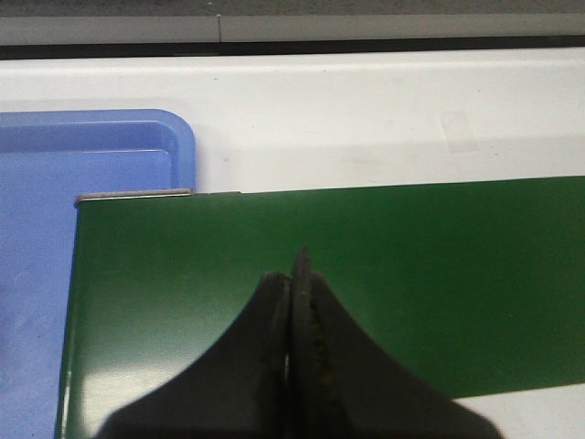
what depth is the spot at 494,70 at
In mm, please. 466 mm.
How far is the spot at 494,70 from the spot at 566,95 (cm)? Around 7.5 cm, point to point.
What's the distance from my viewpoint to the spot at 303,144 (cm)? Around 41.8 cm.
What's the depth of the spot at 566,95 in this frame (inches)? 18.1 in, roughly.
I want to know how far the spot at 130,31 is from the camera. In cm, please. It's about 42.2 cm away.
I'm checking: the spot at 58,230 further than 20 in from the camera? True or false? false
